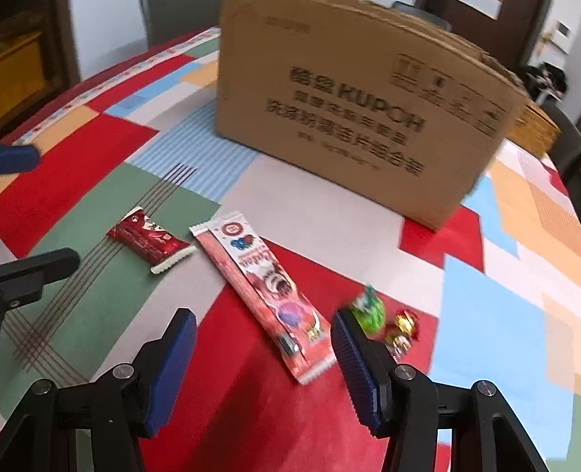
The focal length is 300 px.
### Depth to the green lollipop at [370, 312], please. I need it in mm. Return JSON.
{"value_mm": 166}

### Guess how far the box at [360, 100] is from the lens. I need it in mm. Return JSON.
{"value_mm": 190}

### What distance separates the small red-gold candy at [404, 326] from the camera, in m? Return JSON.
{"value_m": 0.18}

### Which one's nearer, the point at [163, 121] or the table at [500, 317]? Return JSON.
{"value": "table at [500, 317]"}

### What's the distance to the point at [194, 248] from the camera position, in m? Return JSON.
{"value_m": 0.19}

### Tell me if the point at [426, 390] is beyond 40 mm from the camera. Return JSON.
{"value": true}

